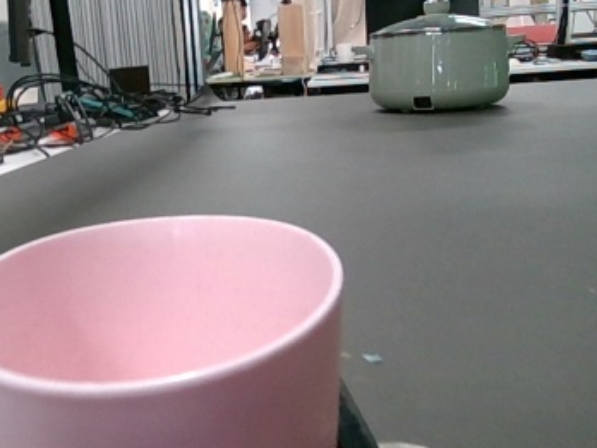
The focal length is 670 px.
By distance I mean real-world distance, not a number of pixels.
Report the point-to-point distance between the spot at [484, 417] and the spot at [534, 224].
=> 252 mm.
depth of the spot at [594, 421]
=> 224 mm.
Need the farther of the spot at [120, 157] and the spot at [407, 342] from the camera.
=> The spot at [120, 157].
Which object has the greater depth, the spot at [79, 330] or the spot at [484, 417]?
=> The spot at [484, 417].
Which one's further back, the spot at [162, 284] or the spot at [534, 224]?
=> The spot at [534, 224].
